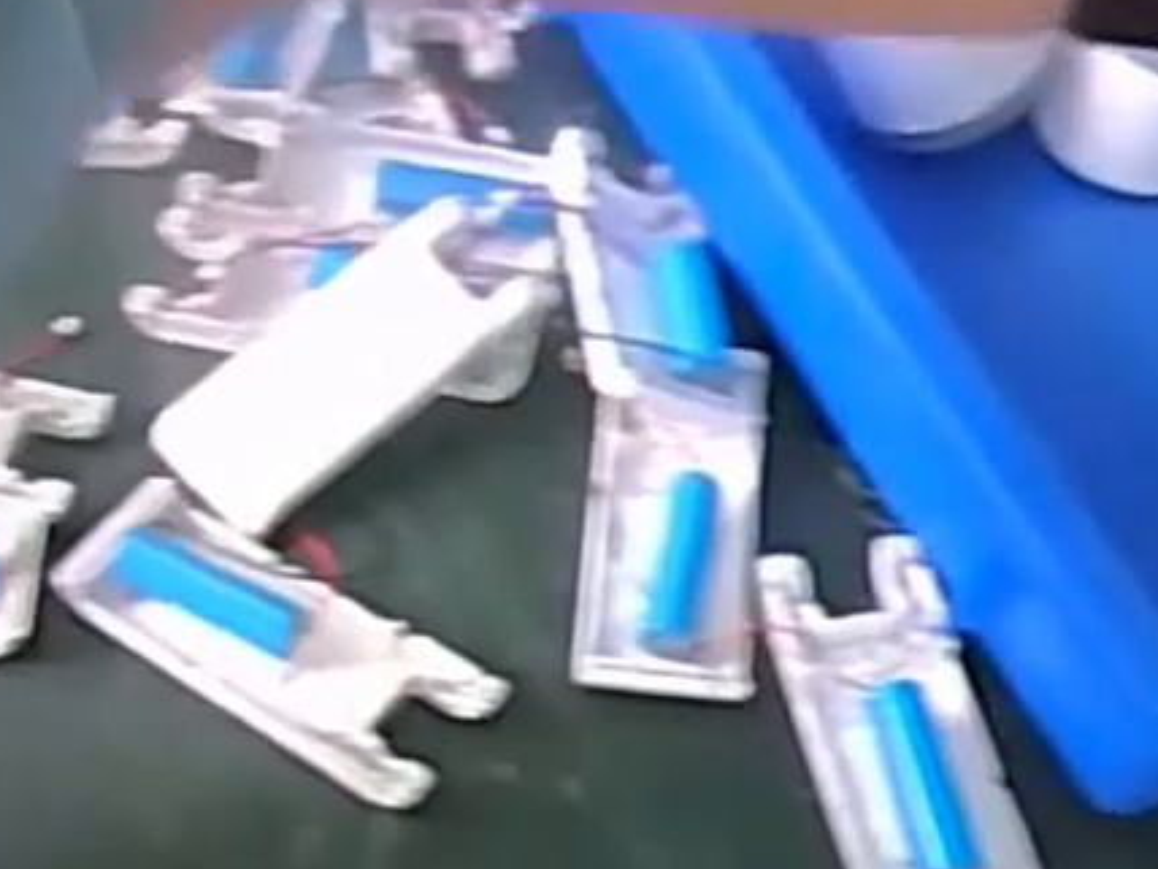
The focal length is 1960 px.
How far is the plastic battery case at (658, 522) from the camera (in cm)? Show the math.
Endpoints: (671, 364), (653, 697)
True size ~ 8.2 cm
Size in pixels = sqrt((671 - 653)**2 + (697 - 364)**2) = 333 px
Distance from the camera = focal length * true size / size in pixels = 1960 * 8.2 / 333 = 48.3 cm
